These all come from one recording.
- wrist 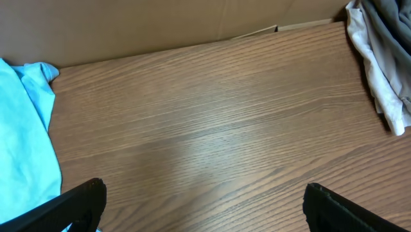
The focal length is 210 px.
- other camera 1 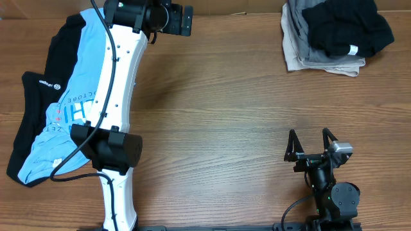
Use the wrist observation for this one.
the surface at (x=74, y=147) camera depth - 340 millimeters.
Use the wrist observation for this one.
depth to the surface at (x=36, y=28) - 275 millimeters.
